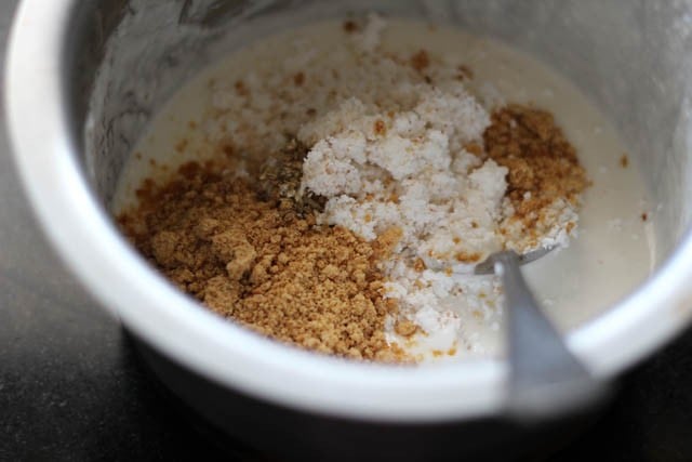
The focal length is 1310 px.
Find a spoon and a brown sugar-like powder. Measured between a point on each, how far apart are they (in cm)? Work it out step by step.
Spoon: at (537, 350), depth ≈ 32.4 cm
Brown sugar-like powder: at (266, 263), depth ≈ 39.6 cm
Offset across the image ≈ 7.4 cm
Depth offset = 39.6 − 32.4 = 7.2 cm
Distance = √(offset across the image² + depth offset²) = √(7.4² + 7.2²) = 10.3 cm
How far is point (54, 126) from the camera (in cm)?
34.0
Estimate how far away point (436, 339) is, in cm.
39.4
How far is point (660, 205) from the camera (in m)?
0.42
